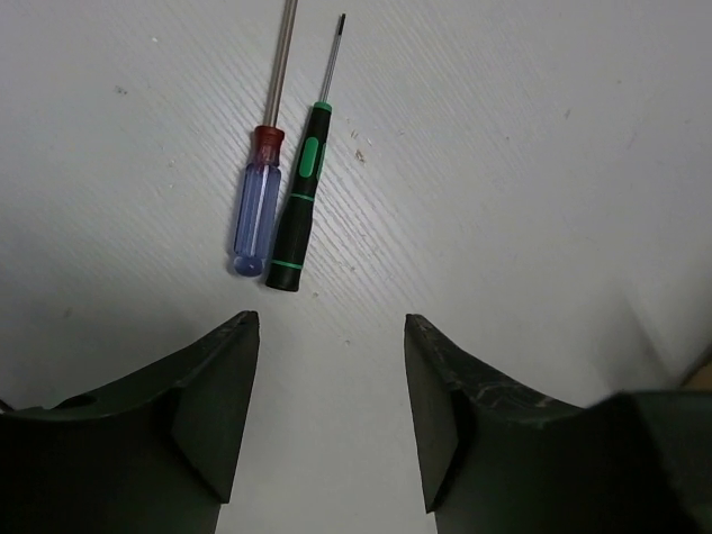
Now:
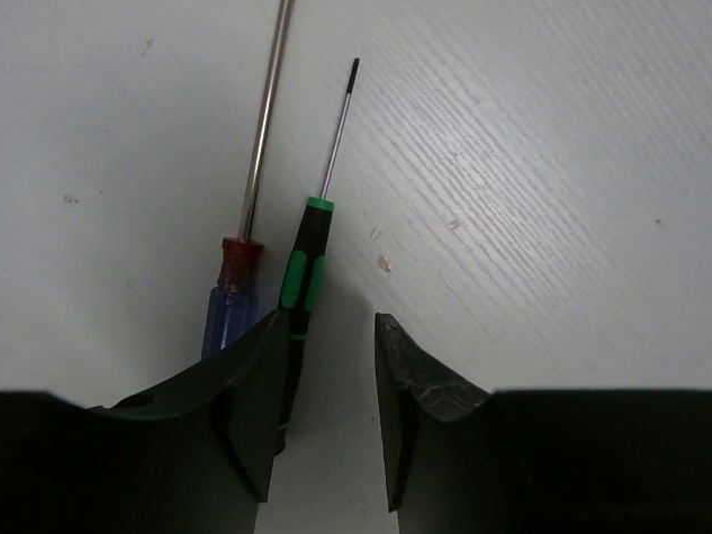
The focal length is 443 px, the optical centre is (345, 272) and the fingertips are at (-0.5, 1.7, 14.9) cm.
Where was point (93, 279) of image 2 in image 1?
[139, 157]
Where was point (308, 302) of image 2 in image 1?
[318, 174]
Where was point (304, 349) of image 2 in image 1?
[313, 208]
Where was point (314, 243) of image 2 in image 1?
[320, 133]
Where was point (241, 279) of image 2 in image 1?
[272, 155]
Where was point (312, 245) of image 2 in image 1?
[319, 134]
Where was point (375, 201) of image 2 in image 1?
[354, 111]
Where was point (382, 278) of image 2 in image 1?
[359, 165]
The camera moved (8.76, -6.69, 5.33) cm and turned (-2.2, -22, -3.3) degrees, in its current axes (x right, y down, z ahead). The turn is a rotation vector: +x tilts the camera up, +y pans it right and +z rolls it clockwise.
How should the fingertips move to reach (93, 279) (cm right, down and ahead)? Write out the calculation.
In image 1: (139, 157)
Lens distortion: small
Corrected for the turn = (139, 157) rotated by (2.2, 22, 3.3) degrees = (328, 144)
Disparity in x = 328 - 93 = 235 px
Pixels from centre = 328 - 345 = -17 px
Depth = (focal length * move right - pixels from centre * move ahead) / disparity = (443 * 8.76 - (-17) * 5.33) / 235 = (3880.68 - (-90.61)) / 235 = 3971.29 / 235 = 16.9 cm
Right of the camera = (x - centre x) * depth / focal length = (93 - 345) * 16.9 / 443 = -9.6 cm
Down from the camera = (y - centre y) * depth / focal length = (279 - 272) * 16.9 / 443 = 0.3 cm
From the fingertips = (right, down, depth) - fingertips = (-9.6, 0.3, 16.9) - (-0.5, 1.7, 14.9) = (-9.1, -1.4, 2.0) cm
Would the fingertips close on that exact spot? no
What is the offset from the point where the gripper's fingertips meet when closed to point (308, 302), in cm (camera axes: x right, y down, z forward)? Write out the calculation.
In image 1: (318, 174)
Lens distortion: small
Corrected for the turn = (318, 174) rotated by (2.2, 22, 3.3) degrees = (501, 153)
Disparity in x = 501 - 308 = 193 px
Pixels from centre = 501 - 345 = 156 px
Depth = (focal length * move right - pixels from centre * move ahead) / disparity = (443 * 8.76 - 156 * 5.33) / 193 = (3880.68 - 831.48) / 193 = 3049.2 / 193 = 15.8 cm
Right of the camera = (x - centre x) * depth / focal length = (308 - 345) * 15.8 / 443 = -1.3 cm
Down from the camera = (y - centre y) * depth / focal length = (302 - 272) * 15.8 / 443 = 1.1 cm
From the fingertips = (right, down, depth) - fingertips = (-1.3, 1.1, 15.8) - (-0.5, 1.7, 14.9) = (-0.8, -0.6, 0.9) cm
Would the fingertips close on that exact spot? maybe
